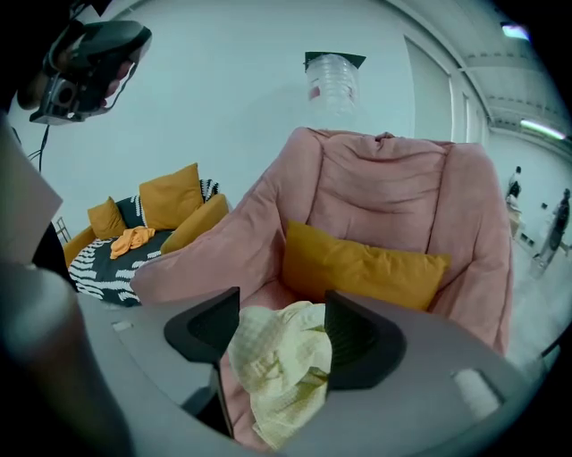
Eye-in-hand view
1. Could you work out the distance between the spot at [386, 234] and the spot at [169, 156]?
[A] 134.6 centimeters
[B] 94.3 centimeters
[A] 134.6 centimeters
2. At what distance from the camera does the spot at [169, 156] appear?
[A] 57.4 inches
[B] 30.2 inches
[B] 30.2 inches
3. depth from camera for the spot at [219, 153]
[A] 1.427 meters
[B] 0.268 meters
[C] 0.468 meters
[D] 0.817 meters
[D] 0.817 meters
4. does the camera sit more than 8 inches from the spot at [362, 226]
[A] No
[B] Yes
[B] Yes
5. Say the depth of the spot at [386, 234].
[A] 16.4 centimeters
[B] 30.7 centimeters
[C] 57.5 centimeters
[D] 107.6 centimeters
[B] 30.7 centimeters
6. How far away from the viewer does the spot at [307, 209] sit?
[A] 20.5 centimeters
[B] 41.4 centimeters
[B] 41.4 centimeters
